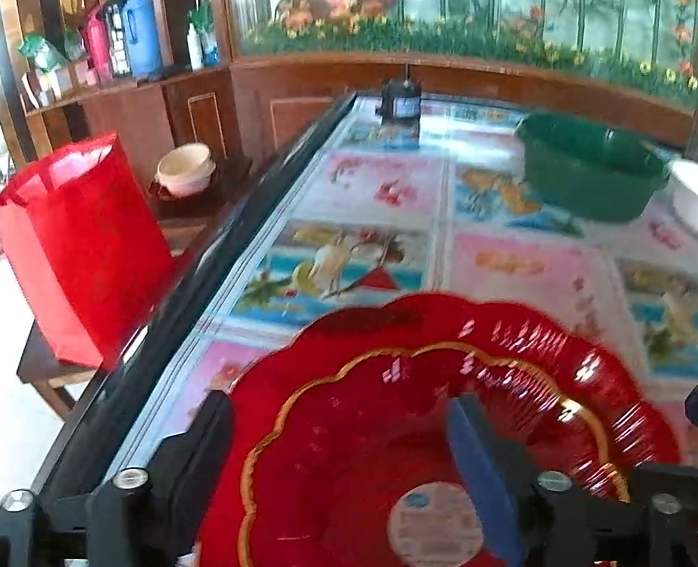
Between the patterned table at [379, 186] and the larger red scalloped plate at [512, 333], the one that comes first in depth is the larger red scalloped plate.
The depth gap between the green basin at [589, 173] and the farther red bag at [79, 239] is 5.8 inches.
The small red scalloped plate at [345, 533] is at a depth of 5.9 inches.
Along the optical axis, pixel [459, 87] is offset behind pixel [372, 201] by 30.9 inches.
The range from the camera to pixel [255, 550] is 4.7 inches.
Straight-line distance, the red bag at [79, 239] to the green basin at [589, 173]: 22.6 inches.
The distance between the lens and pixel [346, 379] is 7.1 inches.
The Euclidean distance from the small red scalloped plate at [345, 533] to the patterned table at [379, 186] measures 12.5 inches.
